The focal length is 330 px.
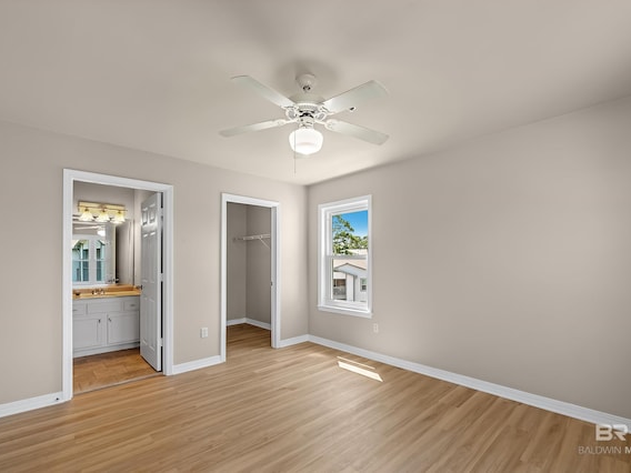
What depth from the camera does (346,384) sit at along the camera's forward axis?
357 cm

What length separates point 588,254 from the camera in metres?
2.79

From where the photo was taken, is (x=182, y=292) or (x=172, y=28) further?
(x=182, y=292)

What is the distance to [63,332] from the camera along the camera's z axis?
3173mm

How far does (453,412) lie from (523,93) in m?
2.72

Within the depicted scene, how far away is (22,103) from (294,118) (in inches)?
88.1

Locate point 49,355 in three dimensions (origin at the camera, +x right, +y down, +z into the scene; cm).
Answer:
(-251, 113, 310)

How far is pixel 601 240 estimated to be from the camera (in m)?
2.72

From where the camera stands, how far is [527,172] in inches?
123

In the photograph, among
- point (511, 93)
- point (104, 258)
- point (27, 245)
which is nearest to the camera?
point (511, 93)

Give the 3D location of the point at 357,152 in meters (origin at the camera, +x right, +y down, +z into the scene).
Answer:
(0.49, -0.98, 3.83)

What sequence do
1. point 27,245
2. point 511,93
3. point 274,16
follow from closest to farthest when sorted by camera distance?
point 274,16 → point 511,93 → point 27,245

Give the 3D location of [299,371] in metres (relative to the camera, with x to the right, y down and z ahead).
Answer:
(-0.20, 1.64, 3.99)

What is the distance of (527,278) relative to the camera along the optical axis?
3.11 meters

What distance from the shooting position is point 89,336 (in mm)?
4571

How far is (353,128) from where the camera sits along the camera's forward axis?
226cm

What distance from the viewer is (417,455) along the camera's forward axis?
2.31 metres

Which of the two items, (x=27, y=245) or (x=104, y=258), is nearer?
(x=27, y=245)

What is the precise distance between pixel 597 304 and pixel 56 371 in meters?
4.88

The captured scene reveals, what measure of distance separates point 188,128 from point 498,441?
3.70 m

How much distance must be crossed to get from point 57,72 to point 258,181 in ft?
9.26

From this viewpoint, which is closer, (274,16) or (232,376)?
(274,16)

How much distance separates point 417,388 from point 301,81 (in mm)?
3136
